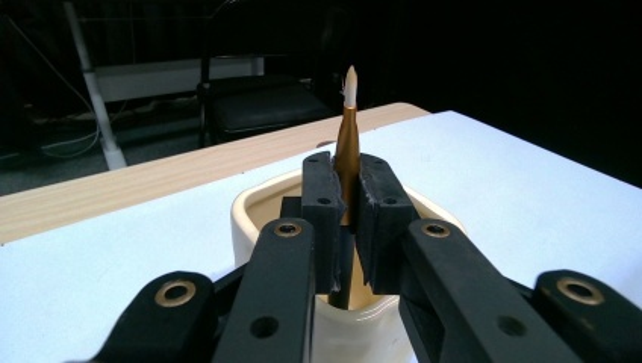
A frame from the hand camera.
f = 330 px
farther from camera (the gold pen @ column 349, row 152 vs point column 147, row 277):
Point column 147, row 277.
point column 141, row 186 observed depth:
34.5 centimeters.
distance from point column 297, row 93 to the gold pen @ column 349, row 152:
111.0 centimeters.
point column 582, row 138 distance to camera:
91.7 centimeters.
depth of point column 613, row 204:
36.9 centimeters.
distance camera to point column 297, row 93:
116.4 centimeters.
